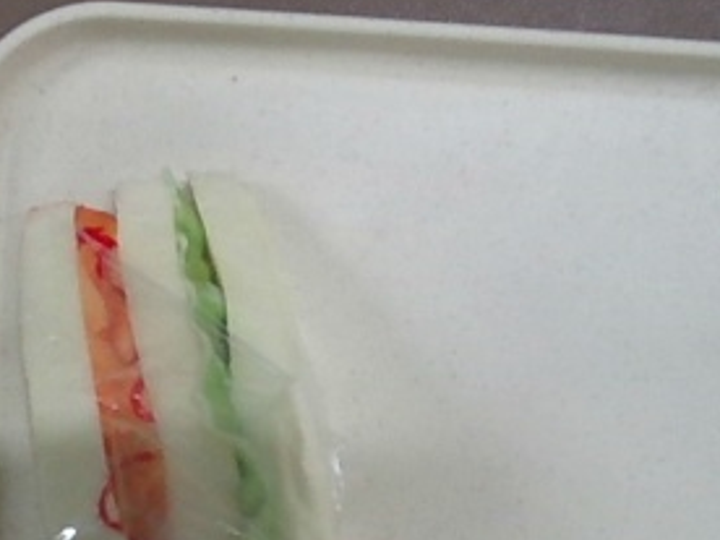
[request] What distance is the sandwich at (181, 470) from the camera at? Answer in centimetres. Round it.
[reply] The depth is 15 centimetres.
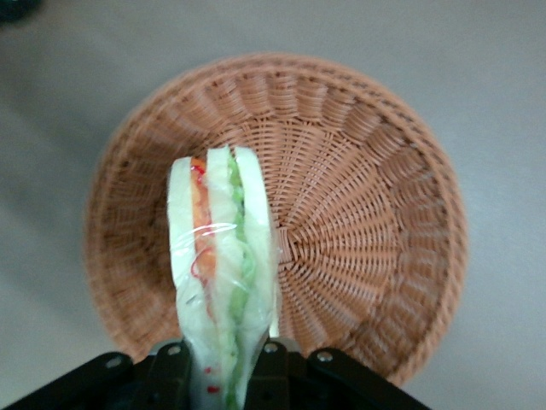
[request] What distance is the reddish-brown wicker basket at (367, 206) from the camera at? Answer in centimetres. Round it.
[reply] The depth is 28 centimetres.
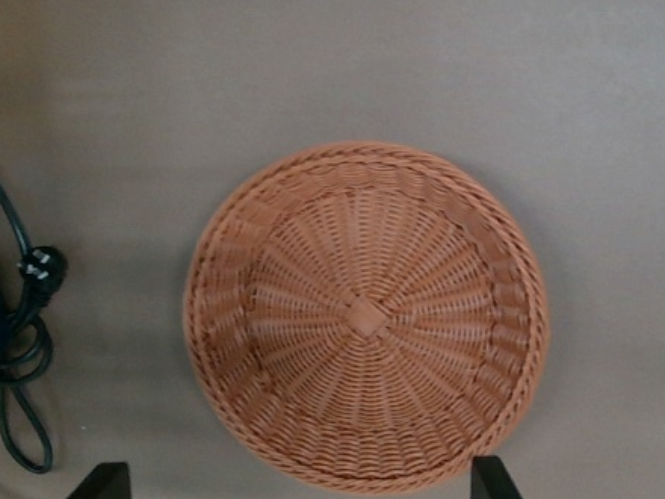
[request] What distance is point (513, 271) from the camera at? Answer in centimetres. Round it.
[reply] The depth is 45 centimetres.
